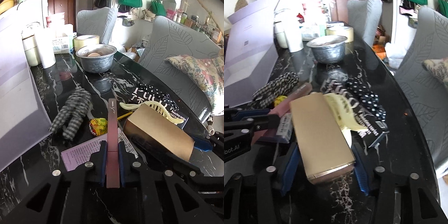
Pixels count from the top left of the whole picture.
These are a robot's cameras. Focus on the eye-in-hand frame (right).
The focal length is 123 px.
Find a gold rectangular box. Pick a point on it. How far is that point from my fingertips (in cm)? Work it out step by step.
Where the fingertips would meet: pixel (326, 146), depth ≈ 12.9 cm
Gold rectangular box: pixel (320, 132), depth ≈ 11.7 cm
Ahead = object depth − fingertip depth = 11.7 − 12.9 = -1.2 cm
Right of the fingertips ≈ -0.6 cm
Down from the fingertips ≈ -1.8 cm
Straight-line distance = √(ahead² + right² + down²) = √((-1.2)² + (-0.6)² + (-1.8)²) = 2.2 cm
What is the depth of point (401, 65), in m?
0.37
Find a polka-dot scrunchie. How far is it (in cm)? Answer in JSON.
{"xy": [368, 96], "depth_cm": 15.8}
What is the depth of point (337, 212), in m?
0.10
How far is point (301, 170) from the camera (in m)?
0.13
